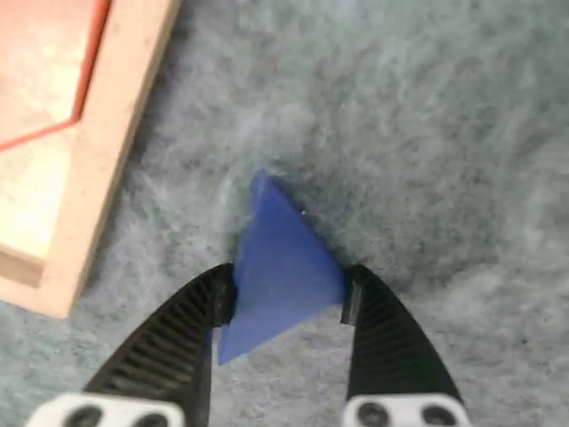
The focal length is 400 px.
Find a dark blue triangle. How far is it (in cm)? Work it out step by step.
Pixel: (280, 268)
Edges: (233, 266), (343, 286)
Span in the image = sqrt((343 - 233)^2 + (286 - 266)^2) = 112 px
Actual span ≈ 3.1 cm
Depth = focal length * actual span / span in the image = 400 * 3.1 / 112 = 11.1 cm
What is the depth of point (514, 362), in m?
0.13
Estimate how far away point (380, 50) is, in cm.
8.3
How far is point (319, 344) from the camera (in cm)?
13.1
